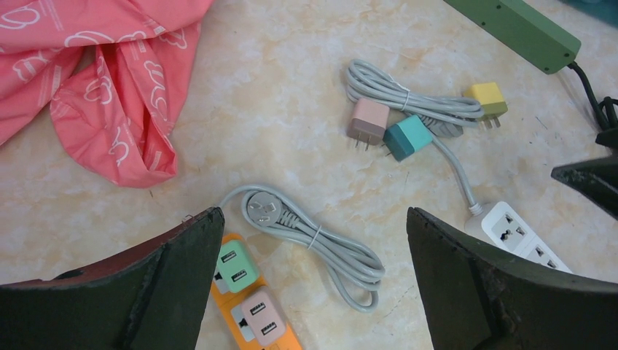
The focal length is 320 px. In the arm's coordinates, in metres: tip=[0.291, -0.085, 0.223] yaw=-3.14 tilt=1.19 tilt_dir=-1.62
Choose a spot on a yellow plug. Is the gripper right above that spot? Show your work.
Yellow plug: pixel (485, 92)
Spot straight below the gripper: (290, 252)
Gap right in the picture ≈ 0.245 m
Gap up in the picture ≈ 0.201 m
Picture right, in the arm's axes = (cos(yaw), sin(yaw)) = (cos(-3.14), sin(-3.14)) = (-1.000, -0.002)
Picture up, in the arm's axes = (-sin(yaw), cos(yaw)) = (0.002, -1.000)
Move = gap right * picture right + gap up * picture up = 0.245 * (-1.000, -0.002) + 0.201 * (0.002, -1.000) = (-0.245, -0.201) m
Goal = tip + move = (0.291, -0.085) + (-0.245, -0.201) = (0.046, -0.286) m
Distance to move = sqrt((-0.245)^2 + (-0.201)^2) = 0.317 m
Lined up (within 0.02 m)? 0.317 >= 0.02, so no
